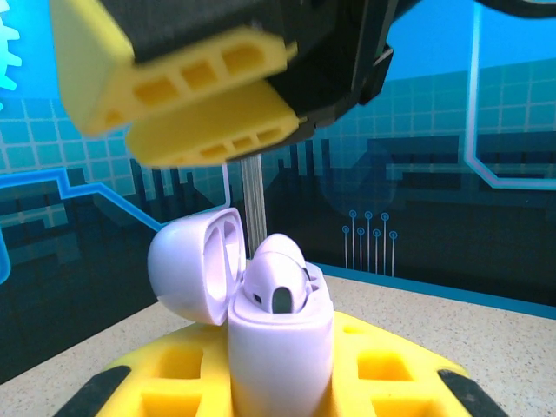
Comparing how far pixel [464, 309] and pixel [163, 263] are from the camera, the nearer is pixel [163, 263].
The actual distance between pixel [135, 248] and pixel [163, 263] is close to 64 cm.
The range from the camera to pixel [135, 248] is 65 cm.
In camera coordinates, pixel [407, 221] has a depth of 70 cm.
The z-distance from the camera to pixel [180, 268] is 6 cm.
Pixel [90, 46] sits 7 cm from the camera.
